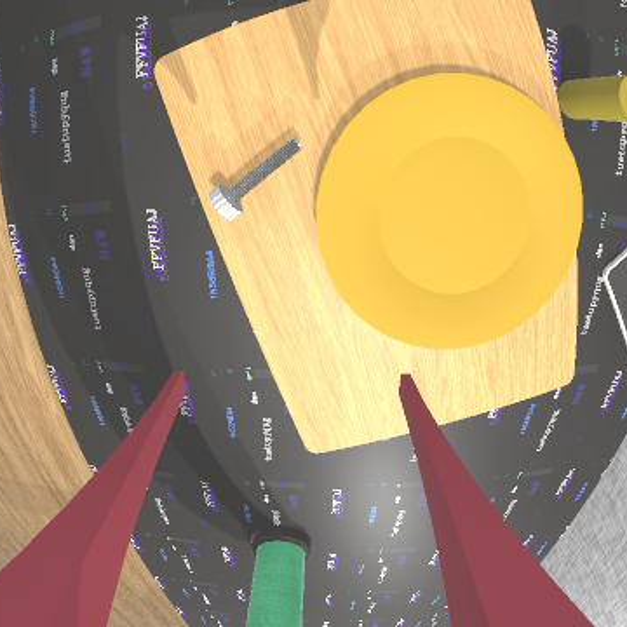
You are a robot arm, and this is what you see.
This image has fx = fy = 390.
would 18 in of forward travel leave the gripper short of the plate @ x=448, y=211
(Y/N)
N.
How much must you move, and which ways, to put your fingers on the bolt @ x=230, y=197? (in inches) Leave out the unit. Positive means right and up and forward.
-2.1, 1.4, 7.2
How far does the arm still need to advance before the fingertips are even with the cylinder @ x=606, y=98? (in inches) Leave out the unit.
4.9
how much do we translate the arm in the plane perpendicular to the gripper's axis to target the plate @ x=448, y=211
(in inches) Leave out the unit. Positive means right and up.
4.6, 1.0
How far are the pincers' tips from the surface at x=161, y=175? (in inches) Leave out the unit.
9.5
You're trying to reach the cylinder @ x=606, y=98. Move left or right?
right
